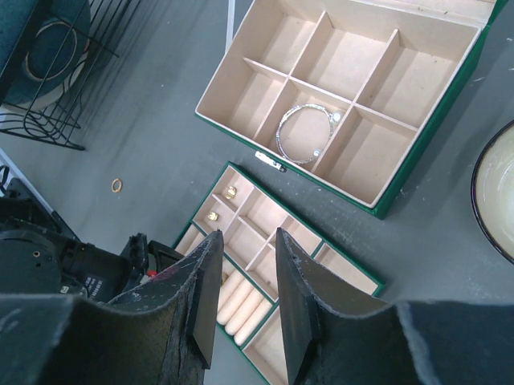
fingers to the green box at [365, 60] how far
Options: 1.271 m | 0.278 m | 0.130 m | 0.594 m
0.278 m

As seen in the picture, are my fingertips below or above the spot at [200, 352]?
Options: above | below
above

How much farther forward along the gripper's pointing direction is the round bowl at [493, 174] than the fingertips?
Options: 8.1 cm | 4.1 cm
8.1 cm

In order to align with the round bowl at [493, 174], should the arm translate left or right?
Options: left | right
right

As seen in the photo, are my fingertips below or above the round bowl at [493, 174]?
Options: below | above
below

